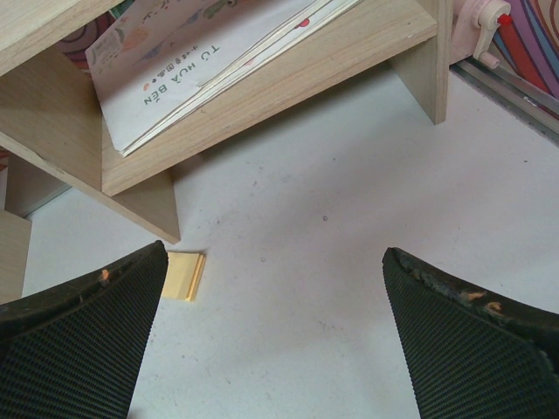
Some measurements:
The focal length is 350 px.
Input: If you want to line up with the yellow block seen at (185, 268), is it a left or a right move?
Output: left
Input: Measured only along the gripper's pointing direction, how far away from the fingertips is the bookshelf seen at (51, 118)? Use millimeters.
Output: 161 mm
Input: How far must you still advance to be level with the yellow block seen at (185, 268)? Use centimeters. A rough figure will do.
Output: 12 cm
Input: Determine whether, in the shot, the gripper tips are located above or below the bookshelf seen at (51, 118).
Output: below
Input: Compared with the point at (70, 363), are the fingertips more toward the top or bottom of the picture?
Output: top
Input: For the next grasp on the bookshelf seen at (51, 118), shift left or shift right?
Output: left
